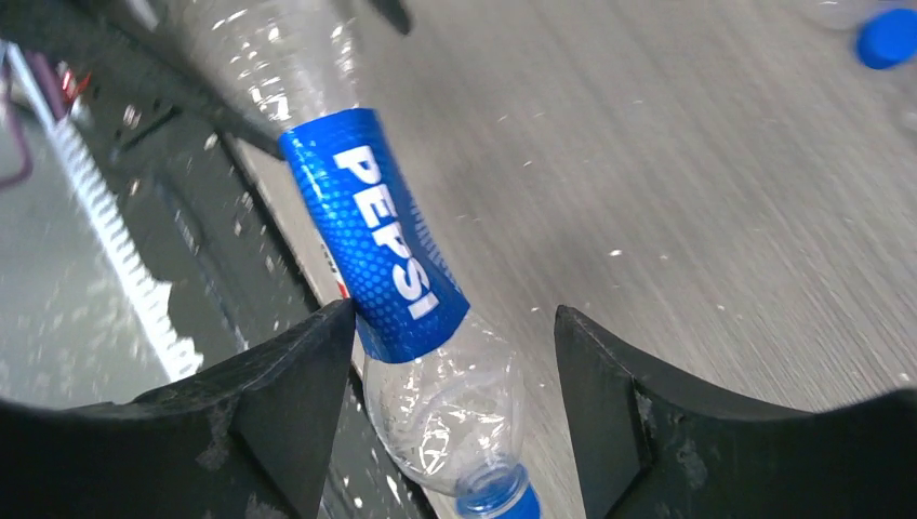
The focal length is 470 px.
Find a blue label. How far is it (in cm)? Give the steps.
Location: (412, 305)
Edges: (329, 116), (427, 351)
Size in the image = √((427 - 329)² + (351 - 116)²) = 255 px
Actual size ≈ 7.6 cm
Distance from the camera = focal length · actual size / size in the image = 470 · 7.6 / 255 = 14.0 cm
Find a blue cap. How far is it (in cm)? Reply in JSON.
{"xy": [887, 40], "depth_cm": 25.6}
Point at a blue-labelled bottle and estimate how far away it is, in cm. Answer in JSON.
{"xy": [271, 49], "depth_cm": 13.4}
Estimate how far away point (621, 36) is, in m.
0.295
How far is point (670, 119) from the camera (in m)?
0.288
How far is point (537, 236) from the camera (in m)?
0.303
